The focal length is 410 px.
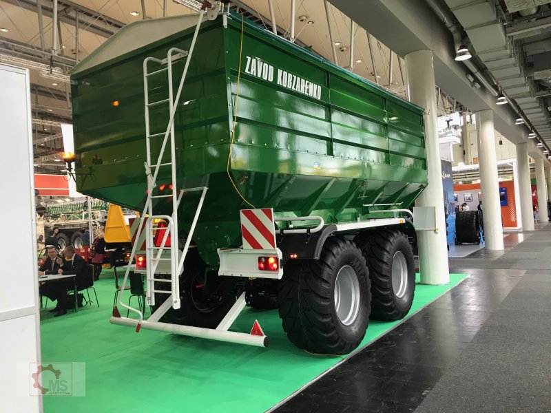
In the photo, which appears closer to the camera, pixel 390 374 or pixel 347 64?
pixel 390 374

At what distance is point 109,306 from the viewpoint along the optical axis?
313 inches

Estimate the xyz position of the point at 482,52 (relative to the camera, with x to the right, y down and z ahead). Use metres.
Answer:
(4.45, -3.31, 8.87)

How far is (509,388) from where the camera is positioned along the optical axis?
3334mm

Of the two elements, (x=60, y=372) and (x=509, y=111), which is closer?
(x=60, y=372)

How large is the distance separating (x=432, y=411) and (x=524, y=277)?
21.8 ft

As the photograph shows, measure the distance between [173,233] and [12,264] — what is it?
125cm

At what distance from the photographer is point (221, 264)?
400cm

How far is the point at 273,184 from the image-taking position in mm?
3854

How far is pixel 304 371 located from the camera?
3904 millimetres

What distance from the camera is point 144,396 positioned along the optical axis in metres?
3.57

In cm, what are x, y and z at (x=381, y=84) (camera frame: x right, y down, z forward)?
(538, -622, 2097)

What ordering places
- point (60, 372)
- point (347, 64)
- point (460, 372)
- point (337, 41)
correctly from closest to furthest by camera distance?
point (460, 372) < point (60, 372) < point (337, 41) < point (347, 64)

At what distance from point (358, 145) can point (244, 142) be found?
6.96 feet

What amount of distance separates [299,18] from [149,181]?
1141cm

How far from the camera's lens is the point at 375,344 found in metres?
4.62

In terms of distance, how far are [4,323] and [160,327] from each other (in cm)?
165

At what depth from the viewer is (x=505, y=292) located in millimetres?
7004

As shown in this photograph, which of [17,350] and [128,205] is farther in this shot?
[128,205]

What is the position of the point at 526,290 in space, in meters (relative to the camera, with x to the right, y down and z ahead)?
(4.29, 1.44, 7.04)

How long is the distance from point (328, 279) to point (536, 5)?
6.17 meters

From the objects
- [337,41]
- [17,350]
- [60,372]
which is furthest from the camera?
[337,41]

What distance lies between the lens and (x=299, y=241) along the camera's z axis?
395 cm
